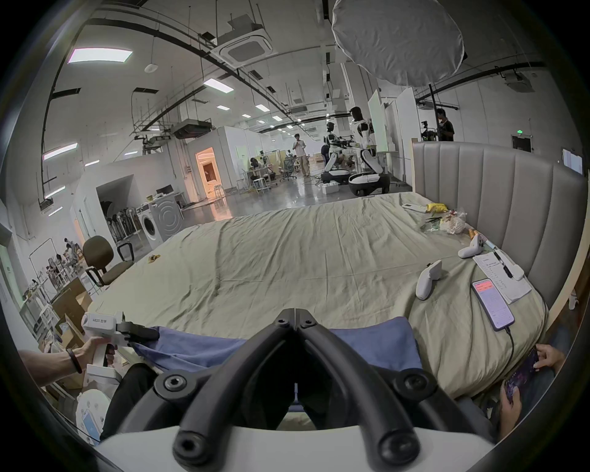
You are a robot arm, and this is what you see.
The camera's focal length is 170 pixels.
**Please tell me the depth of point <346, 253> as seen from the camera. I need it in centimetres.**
57.6 centimetres

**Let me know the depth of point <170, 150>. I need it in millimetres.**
5474 millimetres

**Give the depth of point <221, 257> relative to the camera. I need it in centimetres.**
71.8 centimetres

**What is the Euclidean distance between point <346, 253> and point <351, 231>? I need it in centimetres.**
16.9 centimetres

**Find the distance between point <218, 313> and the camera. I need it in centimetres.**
42.3 centimetres

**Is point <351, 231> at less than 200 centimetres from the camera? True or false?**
true

